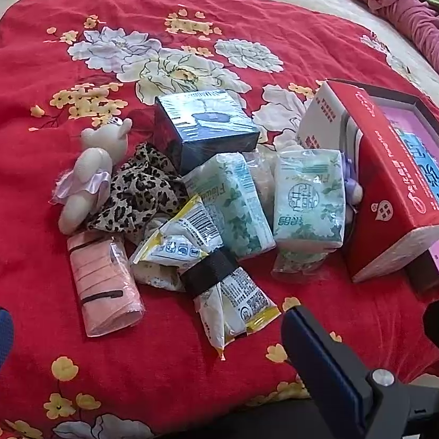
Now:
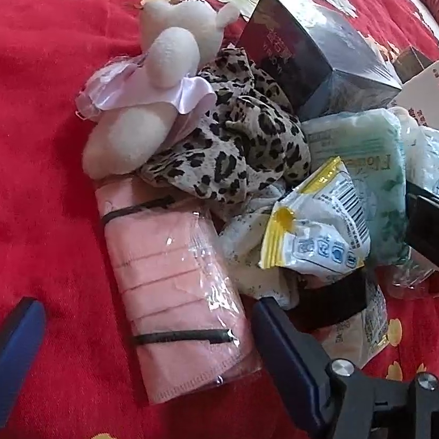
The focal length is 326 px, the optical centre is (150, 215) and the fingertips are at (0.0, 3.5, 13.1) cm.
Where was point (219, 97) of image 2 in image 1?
[125, 177]
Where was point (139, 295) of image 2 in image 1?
[80, 282]
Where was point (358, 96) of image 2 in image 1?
[218, 149]
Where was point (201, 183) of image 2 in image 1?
[108, 224]
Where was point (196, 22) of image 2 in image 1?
[104, 139]
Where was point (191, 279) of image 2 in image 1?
[104, 270]
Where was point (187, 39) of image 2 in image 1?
[94, 154]
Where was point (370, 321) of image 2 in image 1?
[230, 292]
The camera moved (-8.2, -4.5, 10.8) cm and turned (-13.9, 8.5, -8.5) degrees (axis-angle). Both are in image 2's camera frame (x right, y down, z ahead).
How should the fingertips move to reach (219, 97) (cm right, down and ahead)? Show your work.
Match in image 1: (125, 177)
Lens distortion: small
Without the rotation = (125, 177) rotated by (13.9, -8.5, 8.5) degrees = (85, 84)
Parallax in x = 85 − 219 = -134 px
Pixels from centre = 85 − 150 = -65 px
Depth = (focal length × move right − pixels from centre × move ahead) / parallax = (326 × (-8.2) − (-65) × 10.8) / (-134) = (-2673.2 − (-702)) / (-134) = -1971.2 / (-134) = 14.7 cm
Right of the camera ≈ 3.3 cm
Down from the camera ≈ -5.7 cm
From the fingertips = (right, down, depth) − fingertips = (3.3, -5.7, 14.7) − (0.0, 3.5, 13.1) = (3.3, -9.2, 1.6) cm
Would the fingertips close on that exact spot? no
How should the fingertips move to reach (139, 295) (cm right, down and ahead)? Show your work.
Match in image 1: (80, 282)
Lens distortion: small
Without the rotation = (80, 282) rotated by (13.9, -8.5, 8.5) degrees = (25, 188)
Parallax in x = 25 − 139 = -114 px
Pixels from centre = 25 − 150 = -125 px
Depth = (focal length × move right − pixels from centre × move ahead) / parallax = (326 × (-8.2) − (-125) × 10.8) / (-114) = (-2673.2 − (-1350)) / (-114) = -1323.2 / (-114) = 11.6 cm
Right of the camera = (x − centre x) × depth / focal length = (139 − 150) × 11.6 / 326 = -0.4 cm
Down from the camera = (y − centre y) × depth / focal length = (295 − 215) × 11.6 / 326 = 2.8 cm
From the fingertips = (right, down, depth) − fingertips = (-0.4, 2.8, 11.6) − (0.0, 3.5, 13.1) = (-0.4, -0.7, -1.5) cm
Would the fingertips close on that exact spot? yes
